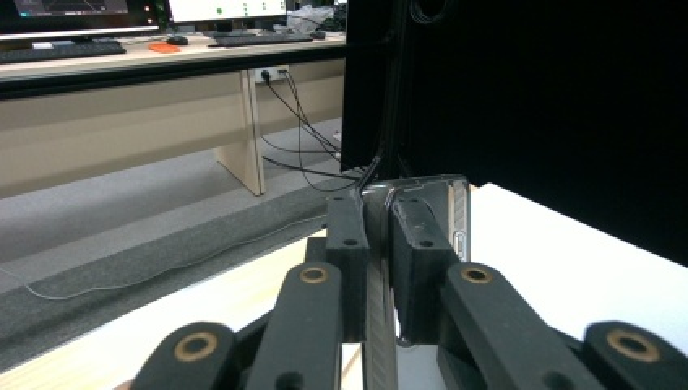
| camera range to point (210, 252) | 1.5 m |
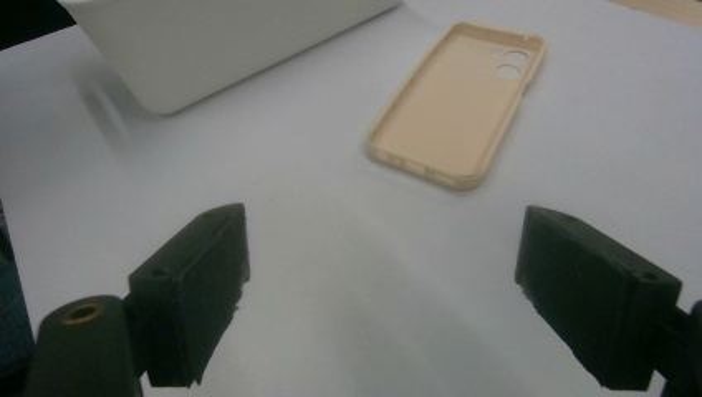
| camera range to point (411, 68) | 0.3 m |
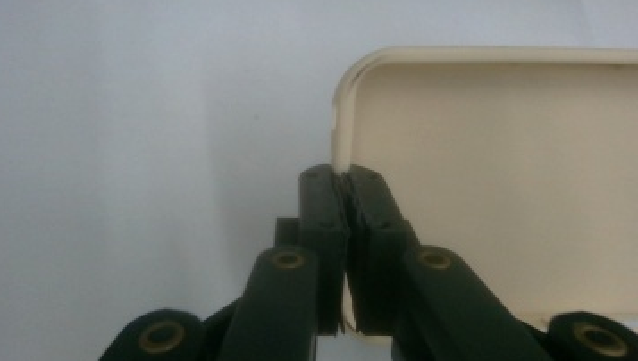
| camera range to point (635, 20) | 0.3 m |
